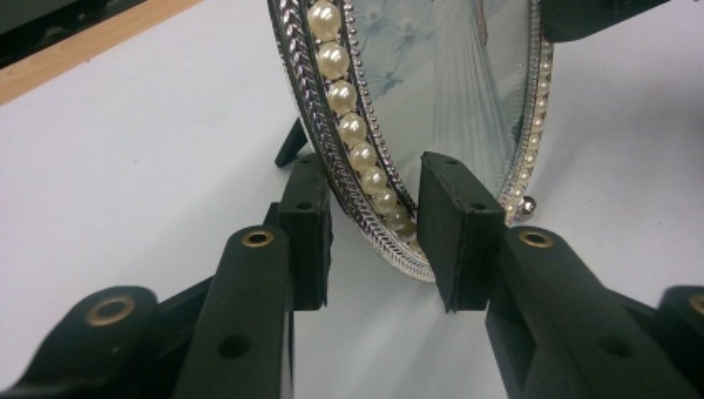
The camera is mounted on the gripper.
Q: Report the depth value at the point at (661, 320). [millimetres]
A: 61 millimetres
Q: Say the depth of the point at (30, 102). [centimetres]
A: 24.9 centimetres
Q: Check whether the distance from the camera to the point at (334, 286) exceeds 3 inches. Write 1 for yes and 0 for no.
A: 1
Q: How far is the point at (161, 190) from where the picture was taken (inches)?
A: 7.6 inches
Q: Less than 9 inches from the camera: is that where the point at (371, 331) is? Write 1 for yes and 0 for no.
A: 1
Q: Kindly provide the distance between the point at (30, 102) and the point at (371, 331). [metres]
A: 0.281 metres
